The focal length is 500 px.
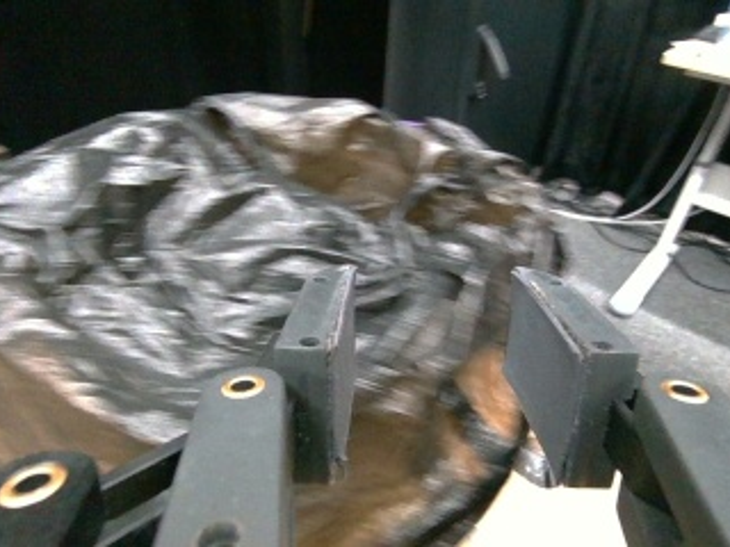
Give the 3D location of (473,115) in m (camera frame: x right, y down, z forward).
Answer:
(0.342, -0.497, 1.537)

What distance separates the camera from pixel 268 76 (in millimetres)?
1497

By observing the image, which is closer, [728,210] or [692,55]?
[692,55]

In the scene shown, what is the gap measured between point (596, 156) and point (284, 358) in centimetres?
217.8

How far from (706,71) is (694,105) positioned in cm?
65.6

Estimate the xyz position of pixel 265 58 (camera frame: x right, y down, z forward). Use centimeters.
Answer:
(-29.0, -63.6, 147.3)

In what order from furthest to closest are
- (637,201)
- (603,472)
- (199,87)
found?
(637,201) → (199,87) → (603,472)

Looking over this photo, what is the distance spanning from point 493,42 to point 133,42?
941 millimetres

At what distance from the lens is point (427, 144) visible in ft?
0.73

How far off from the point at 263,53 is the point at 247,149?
1389mm

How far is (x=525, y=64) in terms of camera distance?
1.63 m

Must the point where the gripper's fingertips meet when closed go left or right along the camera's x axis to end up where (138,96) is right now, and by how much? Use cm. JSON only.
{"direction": "left", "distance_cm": 60.1}

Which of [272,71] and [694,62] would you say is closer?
[694,62]

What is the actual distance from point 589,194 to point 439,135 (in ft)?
6.68

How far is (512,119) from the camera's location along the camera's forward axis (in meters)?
1.74

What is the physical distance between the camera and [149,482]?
6.4 cm

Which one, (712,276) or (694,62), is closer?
(694,62)

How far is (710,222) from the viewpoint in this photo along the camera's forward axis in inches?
70.43

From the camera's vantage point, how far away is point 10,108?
1.13 meters

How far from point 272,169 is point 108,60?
1.22m

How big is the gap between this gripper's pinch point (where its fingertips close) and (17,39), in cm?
131.9

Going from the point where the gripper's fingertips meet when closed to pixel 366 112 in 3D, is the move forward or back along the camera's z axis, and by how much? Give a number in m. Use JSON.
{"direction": "forward", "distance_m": 0.136}

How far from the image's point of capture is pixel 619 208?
184.8cm

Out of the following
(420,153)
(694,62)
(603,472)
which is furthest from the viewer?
(694,62)

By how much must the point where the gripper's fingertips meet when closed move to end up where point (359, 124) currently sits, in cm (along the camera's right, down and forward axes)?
(-1.7, -8.1, 13.4)

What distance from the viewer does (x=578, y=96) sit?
6.220 ft

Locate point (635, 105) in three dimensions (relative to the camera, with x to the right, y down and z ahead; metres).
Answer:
(1.007, -0.624, 1.786)
